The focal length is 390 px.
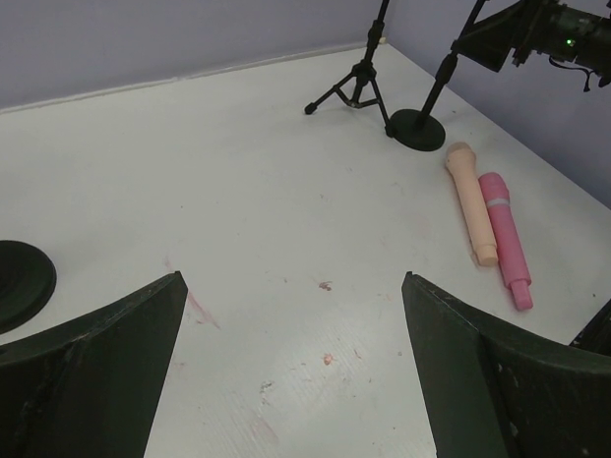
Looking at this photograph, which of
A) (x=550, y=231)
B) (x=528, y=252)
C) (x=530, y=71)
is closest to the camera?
(x=528, y=252)

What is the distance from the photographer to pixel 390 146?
2.242 ft

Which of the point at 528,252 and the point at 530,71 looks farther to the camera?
the point at 530,71

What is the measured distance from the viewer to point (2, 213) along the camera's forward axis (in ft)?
1.50

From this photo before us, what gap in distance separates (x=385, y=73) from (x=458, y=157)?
32.1 cm

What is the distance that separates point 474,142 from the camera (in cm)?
74.5

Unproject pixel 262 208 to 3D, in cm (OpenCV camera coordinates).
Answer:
(-6.0, -2.8, 53.9)

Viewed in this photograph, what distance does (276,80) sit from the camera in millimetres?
753

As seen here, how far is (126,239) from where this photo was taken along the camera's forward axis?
0.47m

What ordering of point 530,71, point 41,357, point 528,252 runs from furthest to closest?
point 530,71 > point 528,252 > point 41,357

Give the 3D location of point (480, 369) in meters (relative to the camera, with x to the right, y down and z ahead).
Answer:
(0.038, 0.031, 0.083)

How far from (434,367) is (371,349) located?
0.34 metres

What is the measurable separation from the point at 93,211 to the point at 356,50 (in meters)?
0.69

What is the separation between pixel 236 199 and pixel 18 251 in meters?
0.26

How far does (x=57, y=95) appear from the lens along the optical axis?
0.60 metres

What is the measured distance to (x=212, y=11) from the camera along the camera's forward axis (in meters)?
0.66

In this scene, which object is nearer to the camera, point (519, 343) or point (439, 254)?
point (519, 343)

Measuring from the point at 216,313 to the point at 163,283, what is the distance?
1.021 feet

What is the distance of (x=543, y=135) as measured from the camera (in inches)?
30.33

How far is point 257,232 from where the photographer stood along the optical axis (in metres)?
0.51

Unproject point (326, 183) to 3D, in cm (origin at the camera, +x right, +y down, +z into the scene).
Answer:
(3.2, -7.0, 59.4)

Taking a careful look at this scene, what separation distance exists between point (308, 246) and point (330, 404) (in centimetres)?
20.0
